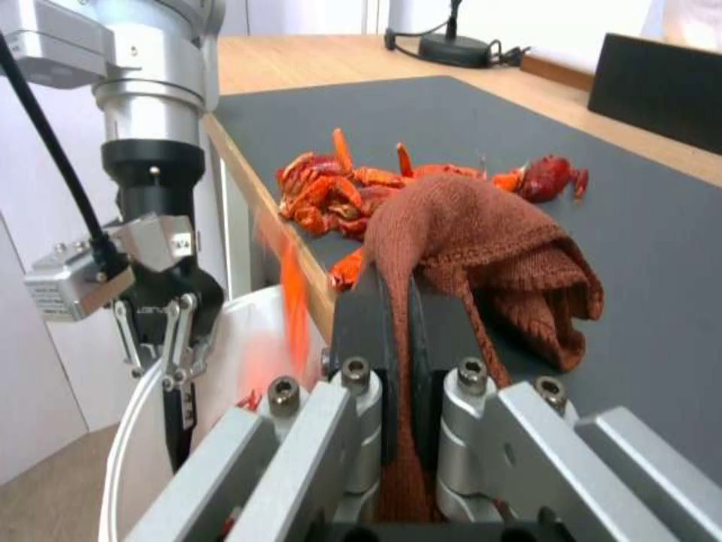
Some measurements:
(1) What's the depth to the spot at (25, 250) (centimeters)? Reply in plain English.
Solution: The spot at (25, 250) lies at roughly 80.7 centimeters from the camera.
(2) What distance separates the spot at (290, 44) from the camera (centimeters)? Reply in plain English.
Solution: The distance between the lens and the spot at (290, 44) is 74.9 centimeters.
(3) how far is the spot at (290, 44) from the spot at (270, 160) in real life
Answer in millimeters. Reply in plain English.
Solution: A string stretched from the spot at (270, 160) to the spot at (290, 44) would measure 513 millimeters.
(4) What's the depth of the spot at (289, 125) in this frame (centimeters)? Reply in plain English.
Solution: The spot at (289, 125) lies at roughly 39.3 centimeters from the camera.
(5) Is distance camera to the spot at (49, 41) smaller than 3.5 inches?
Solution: No.
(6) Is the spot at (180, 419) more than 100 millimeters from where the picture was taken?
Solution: Yes.
